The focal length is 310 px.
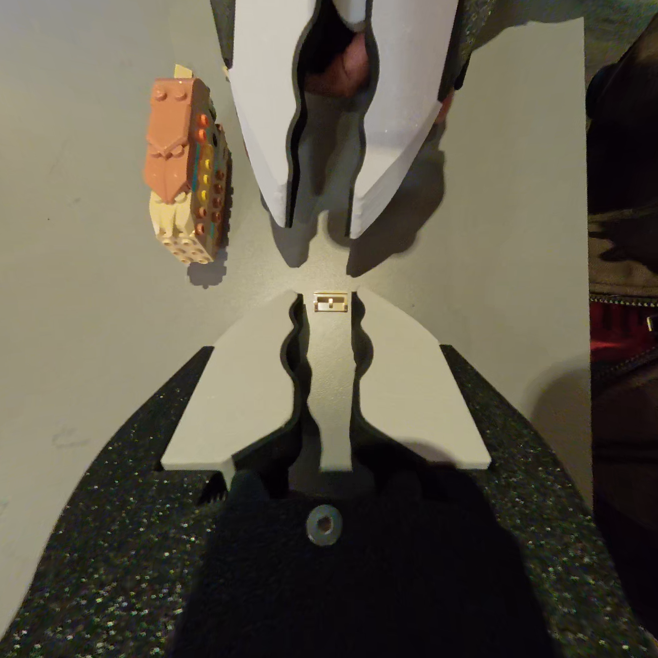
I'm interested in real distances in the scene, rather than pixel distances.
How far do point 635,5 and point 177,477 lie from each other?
164.9cm

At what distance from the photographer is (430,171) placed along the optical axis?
6.64 inches

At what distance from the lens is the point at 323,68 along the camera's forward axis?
0.138m

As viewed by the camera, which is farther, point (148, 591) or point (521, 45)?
point (521, 45)

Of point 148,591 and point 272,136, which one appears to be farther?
point 272,136

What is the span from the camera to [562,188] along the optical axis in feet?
0.547

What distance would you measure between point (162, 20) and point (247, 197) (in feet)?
0.481

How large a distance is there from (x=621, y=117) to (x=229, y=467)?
0.895 ft

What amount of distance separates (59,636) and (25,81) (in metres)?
0.278

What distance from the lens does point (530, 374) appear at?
0.479 feet

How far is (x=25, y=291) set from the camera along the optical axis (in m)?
0.152

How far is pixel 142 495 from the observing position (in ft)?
0.194

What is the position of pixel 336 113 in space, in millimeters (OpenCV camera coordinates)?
(4, -129, 176)

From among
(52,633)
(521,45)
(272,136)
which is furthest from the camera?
(521,45)

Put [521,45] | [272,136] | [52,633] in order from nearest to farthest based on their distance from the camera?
[52,633], [272,136], [521,45]

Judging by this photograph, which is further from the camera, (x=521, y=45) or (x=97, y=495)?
(x=521, y=45)

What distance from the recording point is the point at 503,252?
0.159 meters

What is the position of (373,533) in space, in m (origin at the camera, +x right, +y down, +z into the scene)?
(0.007, 0.032, 0.050)

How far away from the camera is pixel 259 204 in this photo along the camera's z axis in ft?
0.536

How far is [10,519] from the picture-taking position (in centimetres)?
13.1

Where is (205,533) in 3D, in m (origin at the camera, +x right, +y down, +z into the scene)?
(-0.020, 0.032, 0.050)

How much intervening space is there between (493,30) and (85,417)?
1.058ft

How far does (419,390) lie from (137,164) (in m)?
0.191
